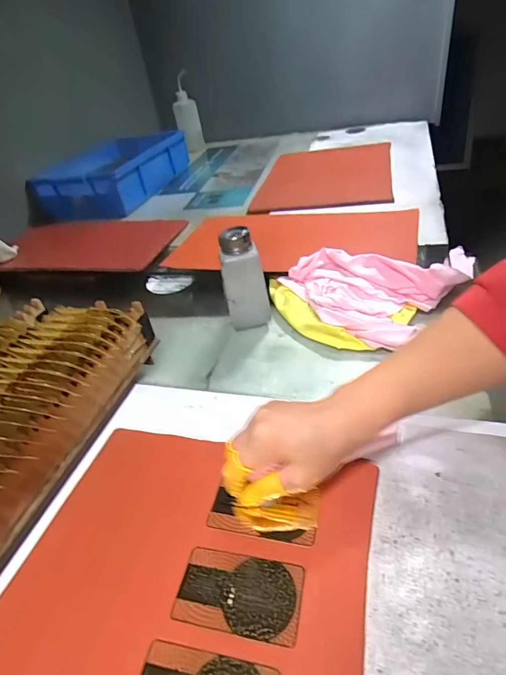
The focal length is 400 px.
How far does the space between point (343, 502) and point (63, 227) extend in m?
0.852

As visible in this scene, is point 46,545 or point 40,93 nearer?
point 46,545

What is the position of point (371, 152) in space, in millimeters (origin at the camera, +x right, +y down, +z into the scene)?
(306, -475, 1026)

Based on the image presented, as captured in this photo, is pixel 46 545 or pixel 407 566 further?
pixel 46 545

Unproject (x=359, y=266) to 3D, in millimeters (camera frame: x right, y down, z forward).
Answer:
(146, -97, 547)

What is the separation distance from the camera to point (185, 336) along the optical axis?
571mm

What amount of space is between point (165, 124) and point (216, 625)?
1710 millimetres

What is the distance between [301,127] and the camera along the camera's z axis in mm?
1362

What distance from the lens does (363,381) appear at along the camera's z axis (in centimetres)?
32.0

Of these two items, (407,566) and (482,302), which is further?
(482,302)

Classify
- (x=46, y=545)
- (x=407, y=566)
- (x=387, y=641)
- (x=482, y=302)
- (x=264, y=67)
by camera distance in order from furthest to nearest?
(x=264, y=67)
(x=46, y=545)
(x=482, y=302)
(x=407, y=566)
(x=387, y=641)

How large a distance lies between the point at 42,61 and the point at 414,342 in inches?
61.42

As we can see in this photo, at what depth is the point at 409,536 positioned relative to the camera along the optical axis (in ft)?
0.971

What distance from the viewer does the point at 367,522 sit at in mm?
306

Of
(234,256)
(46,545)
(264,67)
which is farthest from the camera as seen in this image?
(264,67)

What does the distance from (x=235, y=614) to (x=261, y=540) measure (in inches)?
1.98

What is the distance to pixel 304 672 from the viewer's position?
0.785 feet

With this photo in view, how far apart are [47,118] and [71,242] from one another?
86.4 centimetres

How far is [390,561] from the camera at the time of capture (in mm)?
285

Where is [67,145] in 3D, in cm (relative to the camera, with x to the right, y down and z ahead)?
(-69.8, -72.6, 151.2)

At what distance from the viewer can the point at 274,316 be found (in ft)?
1.842

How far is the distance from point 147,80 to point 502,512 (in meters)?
1.612

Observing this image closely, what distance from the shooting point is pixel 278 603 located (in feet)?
0.876
